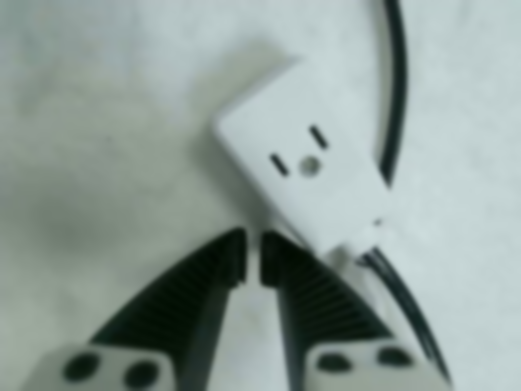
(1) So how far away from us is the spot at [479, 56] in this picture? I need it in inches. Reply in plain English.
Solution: The scene depth at the spot at [479, 56] is 4.5 in.
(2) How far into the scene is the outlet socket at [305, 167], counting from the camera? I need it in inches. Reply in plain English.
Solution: From where the picture was taken, the outlet socket at [305, 167] is about 4.3 in away.
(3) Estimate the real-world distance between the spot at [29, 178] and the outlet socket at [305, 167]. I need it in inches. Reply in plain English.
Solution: The 3D distance between the spot at [29, 178] and the outlet socket at [305, 167] comes to 3.7 in.
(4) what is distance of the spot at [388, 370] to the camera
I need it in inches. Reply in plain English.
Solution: The distance from the camera to the spot at [388, 370] is 2.8 in.
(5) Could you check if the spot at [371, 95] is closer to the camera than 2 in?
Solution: no
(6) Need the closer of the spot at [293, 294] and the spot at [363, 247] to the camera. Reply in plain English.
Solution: Of the spot at [293, 294] and the spot at [363, 247], the shallower in depth is the spot at [293, 294].
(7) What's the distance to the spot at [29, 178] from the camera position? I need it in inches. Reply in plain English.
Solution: The spot at [29, 178] lies at roughly 4.9 in from the camera.
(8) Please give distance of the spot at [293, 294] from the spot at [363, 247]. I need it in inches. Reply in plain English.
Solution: In the real scene, the spot at [293, 294] and the spot at [363, 247] are separated by 1.3 in, point to point.
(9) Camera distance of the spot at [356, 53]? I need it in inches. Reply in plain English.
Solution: The image puts the spot at [356, 53] at a depth of 4.5 in.
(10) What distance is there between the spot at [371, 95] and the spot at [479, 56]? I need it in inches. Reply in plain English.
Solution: The real-world distance between the spot at [371, 95] and the spot at [479, 56] is approximately 1.4 in.
